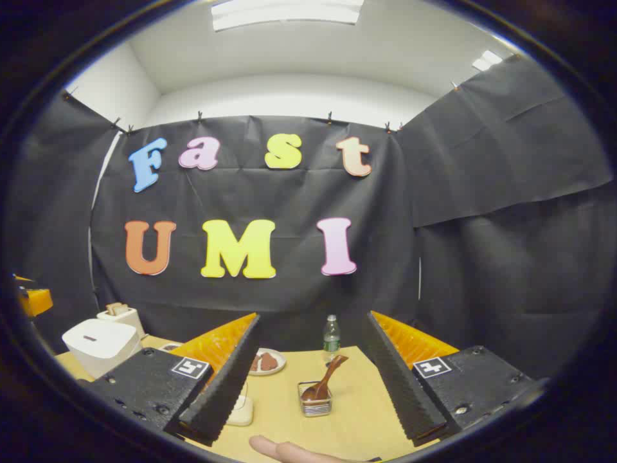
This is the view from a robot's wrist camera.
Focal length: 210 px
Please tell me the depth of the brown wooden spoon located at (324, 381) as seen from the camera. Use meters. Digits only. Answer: 0.384
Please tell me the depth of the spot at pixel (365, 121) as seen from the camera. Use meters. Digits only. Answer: 1.302
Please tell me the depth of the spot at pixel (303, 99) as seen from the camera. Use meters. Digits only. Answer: 1.266
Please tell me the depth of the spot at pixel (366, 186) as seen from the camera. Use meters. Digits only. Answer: 1.082
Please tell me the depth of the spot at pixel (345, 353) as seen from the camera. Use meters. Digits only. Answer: 0.718
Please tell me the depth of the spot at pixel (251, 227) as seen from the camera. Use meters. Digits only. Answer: 0.968
